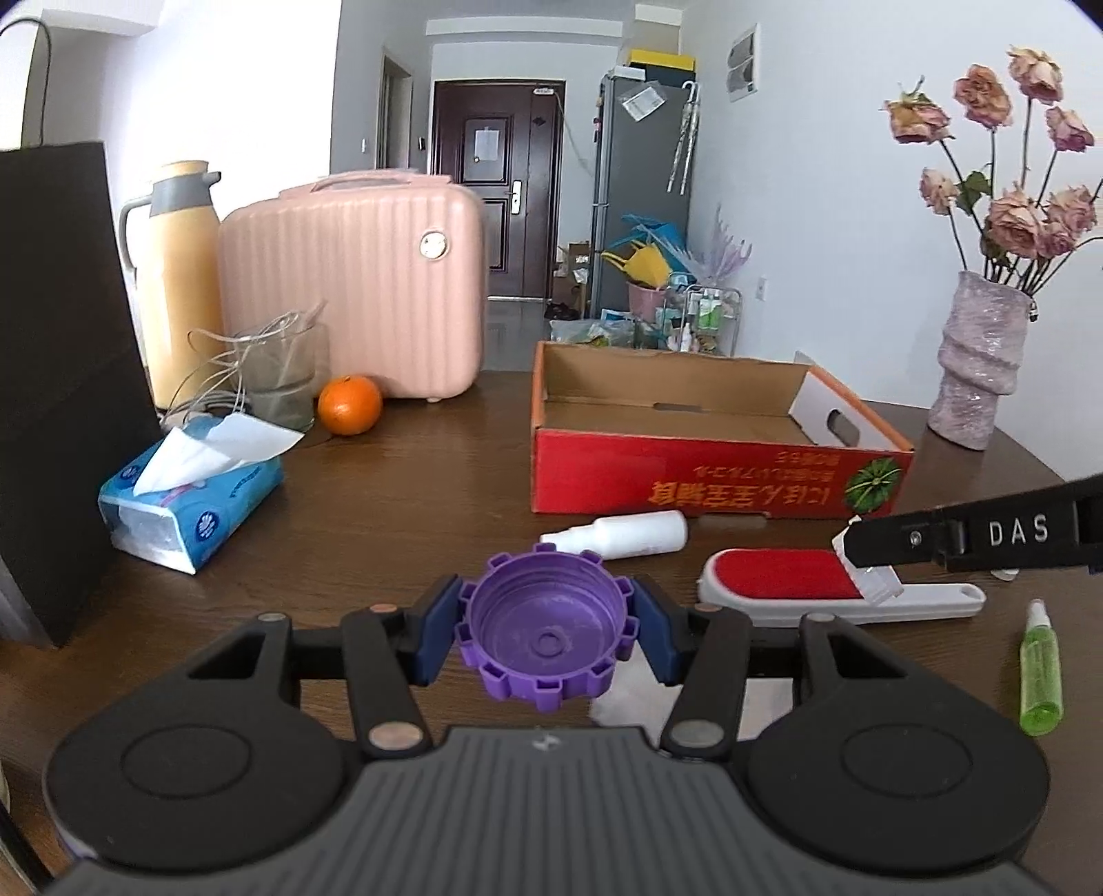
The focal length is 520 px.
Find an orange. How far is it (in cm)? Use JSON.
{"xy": [350, 402], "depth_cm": 46.0}
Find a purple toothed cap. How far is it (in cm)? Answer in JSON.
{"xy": [545, 626], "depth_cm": 14.5}
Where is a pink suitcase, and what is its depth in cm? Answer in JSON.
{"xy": [388, 247], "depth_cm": 45.8}
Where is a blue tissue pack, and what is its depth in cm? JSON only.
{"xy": [178, 530], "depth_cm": 27.0}
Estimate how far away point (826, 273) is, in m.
1.308
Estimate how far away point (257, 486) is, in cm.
35.4
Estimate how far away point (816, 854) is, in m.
0.036
